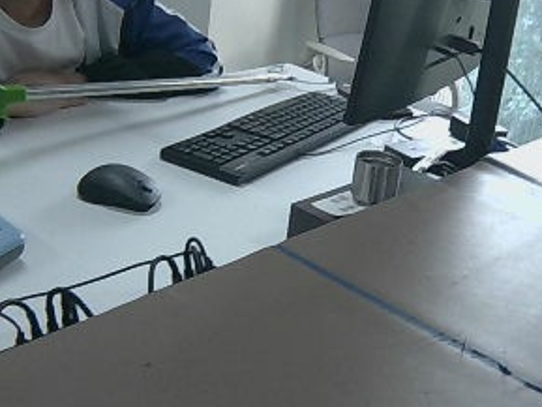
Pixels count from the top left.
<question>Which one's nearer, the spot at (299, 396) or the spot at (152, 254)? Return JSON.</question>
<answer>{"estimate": "spot at (299, 396)"}</answer>
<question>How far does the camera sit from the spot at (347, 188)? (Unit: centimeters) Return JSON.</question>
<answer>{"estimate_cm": 113.4}</answer>
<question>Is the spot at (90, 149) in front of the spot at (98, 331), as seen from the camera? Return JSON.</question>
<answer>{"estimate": false}</answer>
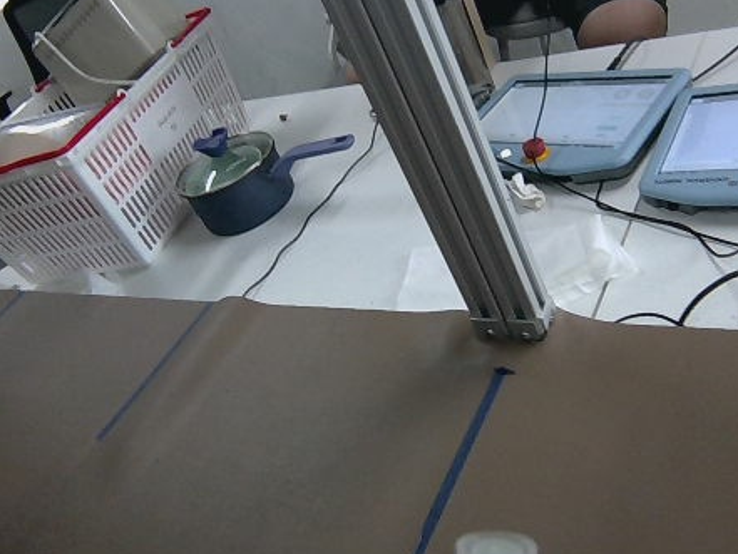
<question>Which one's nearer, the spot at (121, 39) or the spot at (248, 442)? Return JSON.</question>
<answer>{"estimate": "spot at (248, 442)"}</answer>
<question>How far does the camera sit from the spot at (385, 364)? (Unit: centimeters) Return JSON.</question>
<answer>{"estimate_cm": 69.2}</answer>
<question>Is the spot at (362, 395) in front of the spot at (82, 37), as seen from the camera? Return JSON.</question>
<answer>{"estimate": true}</answer>
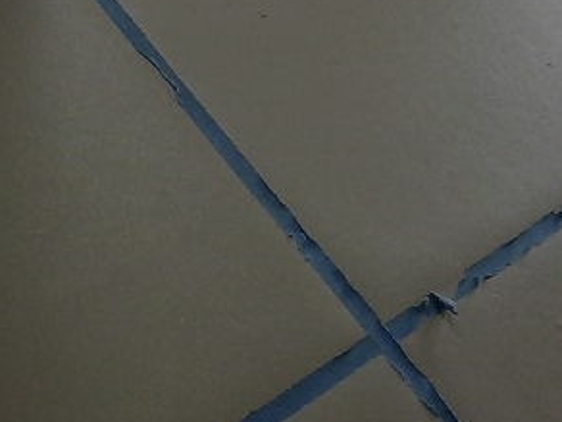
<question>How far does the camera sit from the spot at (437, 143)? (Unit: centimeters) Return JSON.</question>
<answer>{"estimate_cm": 48.7}</answer>
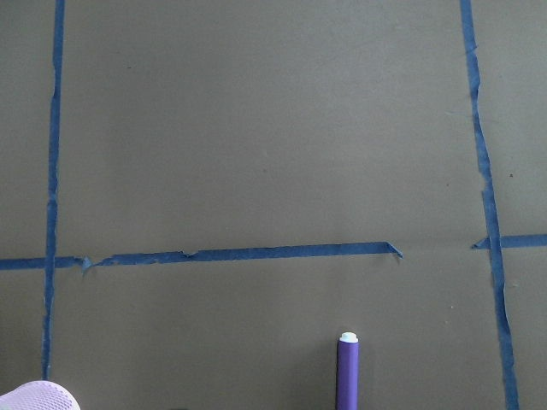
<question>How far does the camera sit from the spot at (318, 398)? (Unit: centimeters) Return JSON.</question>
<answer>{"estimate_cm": 33.0}</answer>
